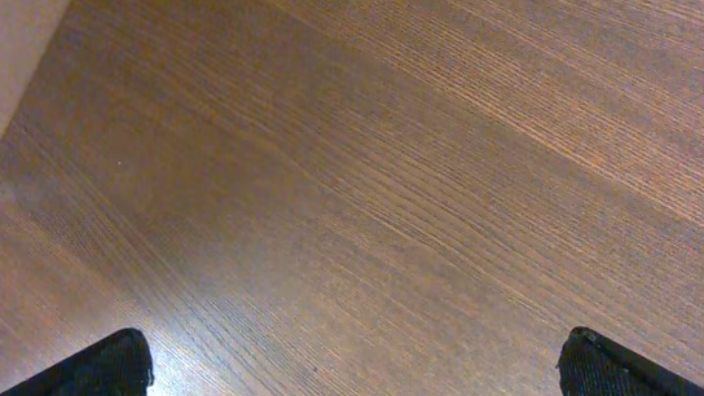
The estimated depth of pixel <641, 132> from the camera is 10.9 inches.
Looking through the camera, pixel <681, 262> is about 10.5 inches away.
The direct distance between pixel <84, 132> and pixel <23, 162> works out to 2.9 inches.
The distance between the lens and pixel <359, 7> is 13.1 inches.
